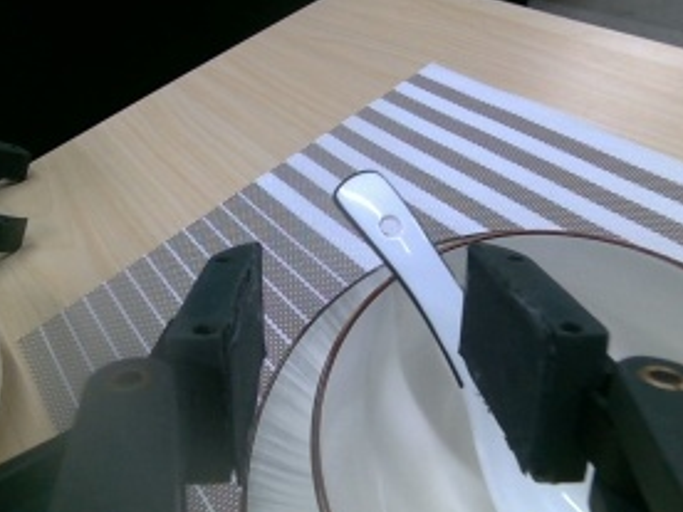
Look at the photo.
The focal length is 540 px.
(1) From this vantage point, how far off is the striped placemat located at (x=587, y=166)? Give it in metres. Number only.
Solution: 0.276
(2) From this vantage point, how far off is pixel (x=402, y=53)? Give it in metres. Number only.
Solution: 0.381
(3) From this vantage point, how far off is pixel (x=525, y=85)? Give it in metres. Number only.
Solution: 0.331
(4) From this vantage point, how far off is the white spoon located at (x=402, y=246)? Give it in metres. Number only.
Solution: 0.155
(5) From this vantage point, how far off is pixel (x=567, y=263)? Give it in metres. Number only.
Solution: 0.158
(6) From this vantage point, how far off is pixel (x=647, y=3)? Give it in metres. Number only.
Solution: 1.565
